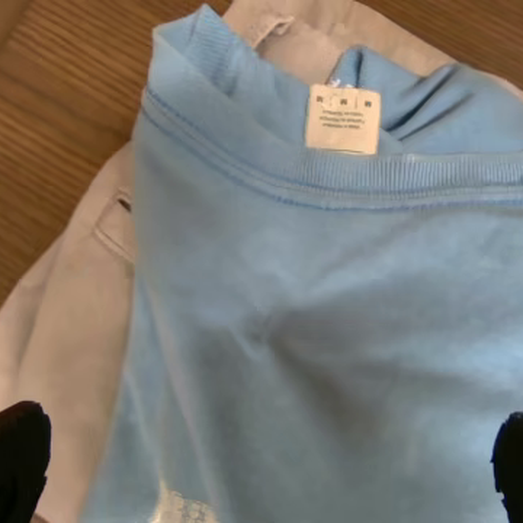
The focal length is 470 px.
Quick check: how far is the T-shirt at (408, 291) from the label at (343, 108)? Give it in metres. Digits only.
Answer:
0.071
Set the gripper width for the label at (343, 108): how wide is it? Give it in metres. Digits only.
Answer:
0.026
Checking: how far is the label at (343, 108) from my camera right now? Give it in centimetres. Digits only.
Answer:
17.4
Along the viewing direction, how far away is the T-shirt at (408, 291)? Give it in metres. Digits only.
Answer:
0.158
